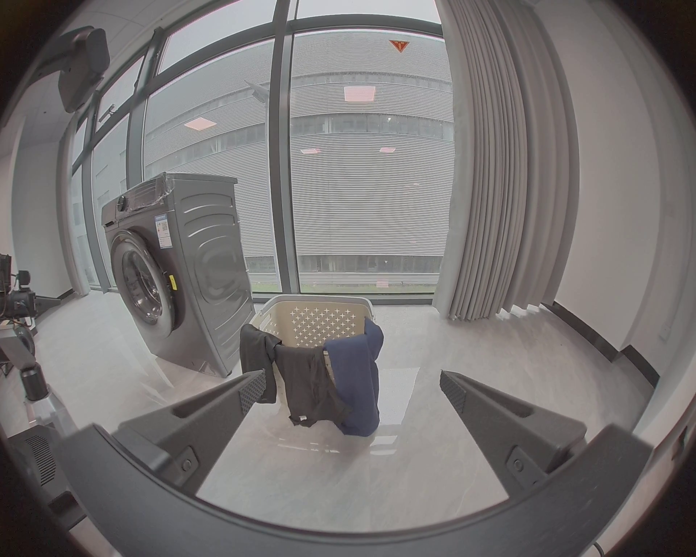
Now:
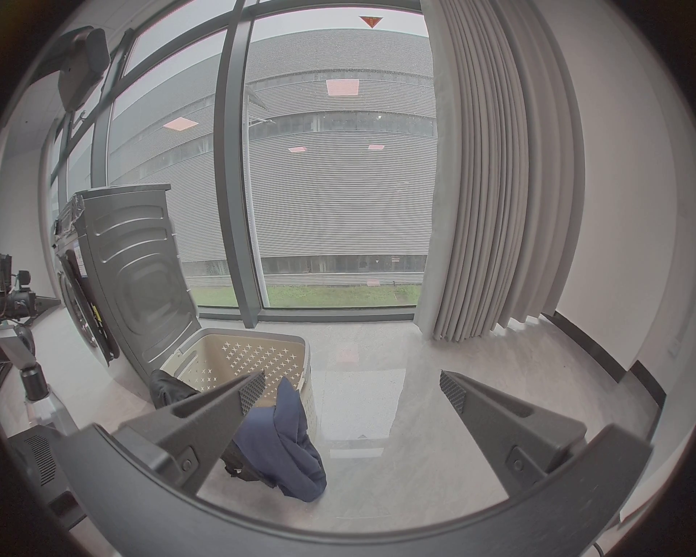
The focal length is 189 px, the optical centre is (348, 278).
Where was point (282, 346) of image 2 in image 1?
[345, 308]
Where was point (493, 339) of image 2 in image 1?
[499, 321]
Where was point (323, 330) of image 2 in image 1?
hidden
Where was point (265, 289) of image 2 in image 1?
[303, 276]
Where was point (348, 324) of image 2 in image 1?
[376, 307]
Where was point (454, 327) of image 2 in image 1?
[466, 308]
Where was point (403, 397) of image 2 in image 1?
[429, 359]
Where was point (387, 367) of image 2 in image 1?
[413, 338]
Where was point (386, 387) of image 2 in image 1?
[414, 351]
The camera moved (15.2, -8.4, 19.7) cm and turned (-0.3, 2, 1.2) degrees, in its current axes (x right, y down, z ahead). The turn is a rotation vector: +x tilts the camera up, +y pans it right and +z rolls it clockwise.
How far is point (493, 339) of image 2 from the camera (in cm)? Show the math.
Match in image 1: (499, 321)
Lens distortion: too large to triangulate
Depth ≈ 87.4 cm
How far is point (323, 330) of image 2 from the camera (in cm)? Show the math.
Match in image 1: hidden, so can't triangulate
Depth ≈ 103.5 cm
